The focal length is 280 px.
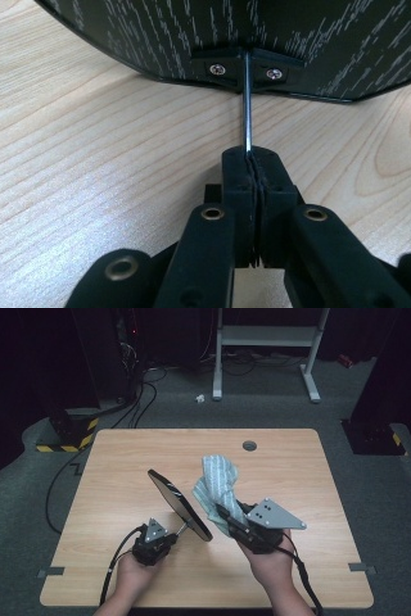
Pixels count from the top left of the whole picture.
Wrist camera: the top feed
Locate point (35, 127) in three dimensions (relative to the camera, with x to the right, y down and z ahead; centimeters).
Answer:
(-7.7, -1.2, 13.0)

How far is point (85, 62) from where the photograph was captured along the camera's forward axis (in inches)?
6.03

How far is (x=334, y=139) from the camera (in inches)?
4.92

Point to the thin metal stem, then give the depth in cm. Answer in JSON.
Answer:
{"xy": [247, 102], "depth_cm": 10.2}

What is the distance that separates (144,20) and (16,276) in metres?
0.094

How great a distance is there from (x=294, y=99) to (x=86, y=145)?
3.96 inches

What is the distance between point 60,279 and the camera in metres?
0.096

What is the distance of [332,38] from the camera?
0.094 m

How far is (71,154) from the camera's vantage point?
12.2cm

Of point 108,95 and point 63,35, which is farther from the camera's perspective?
point 63,35

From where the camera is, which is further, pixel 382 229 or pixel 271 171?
pixel 382 229

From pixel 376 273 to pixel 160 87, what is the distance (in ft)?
0.397

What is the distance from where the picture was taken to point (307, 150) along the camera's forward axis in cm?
12.2

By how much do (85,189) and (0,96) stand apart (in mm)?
71

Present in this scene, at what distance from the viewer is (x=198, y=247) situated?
6.0 centimetres

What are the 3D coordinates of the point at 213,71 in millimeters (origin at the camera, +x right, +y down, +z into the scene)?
(3, -30, 100)

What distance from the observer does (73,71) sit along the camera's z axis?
0.149 m

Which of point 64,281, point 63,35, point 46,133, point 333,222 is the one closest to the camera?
point 333,222
